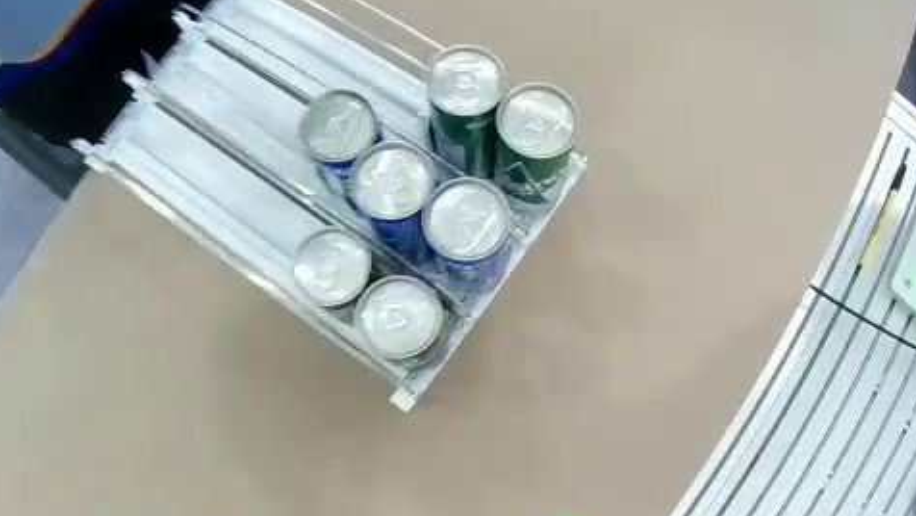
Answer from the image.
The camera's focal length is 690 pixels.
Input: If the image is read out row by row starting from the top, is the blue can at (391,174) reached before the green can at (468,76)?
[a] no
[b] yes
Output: [a] no
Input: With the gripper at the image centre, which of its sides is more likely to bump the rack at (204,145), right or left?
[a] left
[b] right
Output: [a] left
